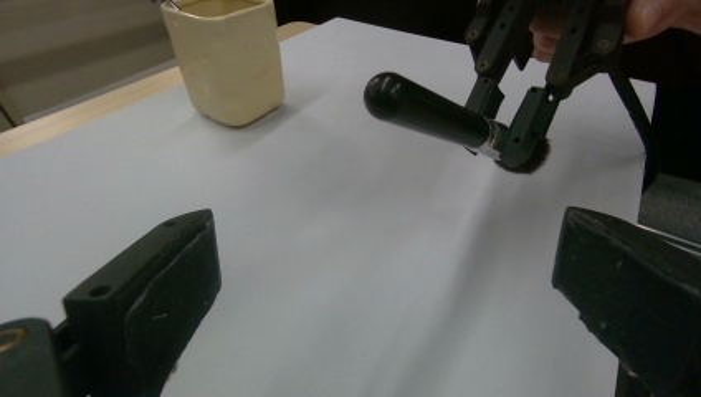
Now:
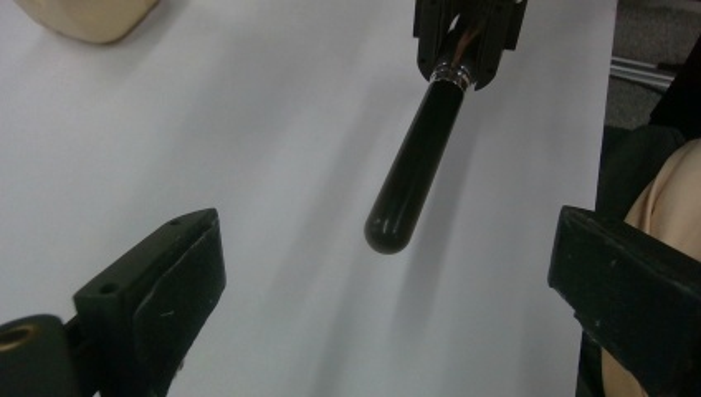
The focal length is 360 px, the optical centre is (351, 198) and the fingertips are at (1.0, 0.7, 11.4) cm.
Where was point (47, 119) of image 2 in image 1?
[177, 168]
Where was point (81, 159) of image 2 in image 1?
[192, 198]
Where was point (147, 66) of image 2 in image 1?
[259, 146]
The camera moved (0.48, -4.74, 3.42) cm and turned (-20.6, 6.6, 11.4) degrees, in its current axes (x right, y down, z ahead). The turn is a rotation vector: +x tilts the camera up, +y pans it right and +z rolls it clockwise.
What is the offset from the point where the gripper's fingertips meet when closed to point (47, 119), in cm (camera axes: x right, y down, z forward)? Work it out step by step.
In image 1: (177, 168)
Lens distortion: small
Corrected for the turn = (177, 168) rotated by (20.6, -6.6, -11.4) degrees = (87, 68)
Shift in y = 68 - 119 = -51 px
Pixels from centre = 68 - 198 = -130 px
Depth = (focal length × move down - pixels from centre × move ahead) / shift = (360 × (-4.74) - (-130) × 3.42) / (-51) = (-1706.4 - (-444.6)) / (-51) = -1261.8 / (-51) = 24.7 cm
Right of the camera ≈ -21.1 cm
Down from the camera ≈ -5.5 cm
From the fingertips = (right, down, depth) - fingertips = (-21.1, -5.5, 24.7) - (1.0, 0.7, 11.4) = (-22.1, -6.2, 13.3) cm
Would the fingertips close on that exact spot? no
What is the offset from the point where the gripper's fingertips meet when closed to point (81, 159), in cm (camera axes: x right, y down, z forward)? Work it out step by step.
In image 1: (192, 198)
Lens distortion: small
Corrected for the turn = (192, 198) rotated by (20.6, -6.6, -11.4) degrees = (119, 100)
Shift in y = 100 - 159 = -59 px
Pixels from centre = 100 - 198 = -98 px
Depth = (focal length × move down - pixels from centre × move ahead) / shift = (360 × (-4.74) - (-98) × 3.42) / (-59) = (-1706.4 - (-335.16)) / (-59) = -1371.24 / (-59) = 23.2 cm
Right of the camera ≈ -17.5 cm
Down from the camera ≈ -2.6 cm
From the fingertips = (right, down, depth) - fingertips = (-17.5, -2.6, 23.2) - (1.0, 0.7, 11.4) = (-18.5, -3.3, 11.8) cm
Would the fingertips close on that exact spot? no
